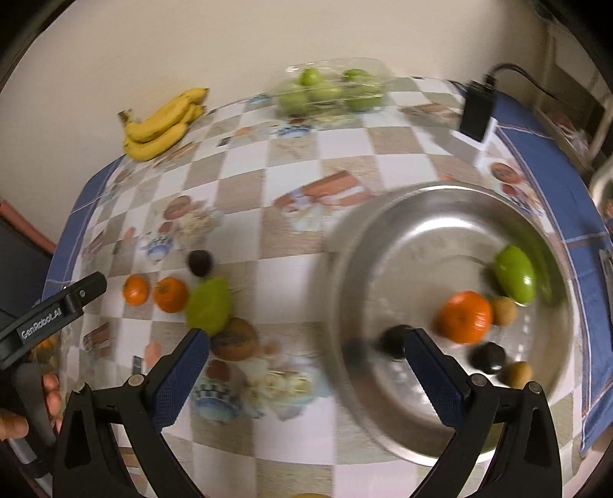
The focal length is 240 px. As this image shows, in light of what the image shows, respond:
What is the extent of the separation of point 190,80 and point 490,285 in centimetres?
58.7

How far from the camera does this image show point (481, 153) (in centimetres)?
19.7

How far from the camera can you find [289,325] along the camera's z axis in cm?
18.8

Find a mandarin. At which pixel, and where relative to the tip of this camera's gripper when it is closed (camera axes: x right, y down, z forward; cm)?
(465,316), offset (10.8, 0.0, 0.1)

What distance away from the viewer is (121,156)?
1.488 ft

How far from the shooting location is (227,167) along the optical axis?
0.938 ft

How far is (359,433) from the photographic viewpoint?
0.460ft

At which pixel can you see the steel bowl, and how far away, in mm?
[414,229], 192 mm

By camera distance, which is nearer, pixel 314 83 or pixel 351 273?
pixel 351 273

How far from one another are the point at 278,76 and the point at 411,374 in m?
0.440

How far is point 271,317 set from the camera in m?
0.194

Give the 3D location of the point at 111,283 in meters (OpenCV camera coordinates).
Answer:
(-0.286, 0.030, 0.258)

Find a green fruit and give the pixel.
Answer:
[513, 273]

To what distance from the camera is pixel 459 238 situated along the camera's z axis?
18.3cm

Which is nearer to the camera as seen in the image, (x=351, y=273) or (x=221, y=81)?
(x=351, y=273)

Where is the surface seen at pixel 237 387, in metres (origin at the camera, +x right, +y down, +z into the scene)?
(-0.057, 0.105, 0.172)

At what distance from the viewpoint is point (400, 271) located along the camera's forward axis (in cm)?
18.5

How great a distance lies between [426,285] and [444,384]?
0.123 meters

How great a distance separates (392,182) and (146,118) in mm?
555

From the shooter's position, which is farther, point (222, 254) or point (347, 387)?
point (222, 254)
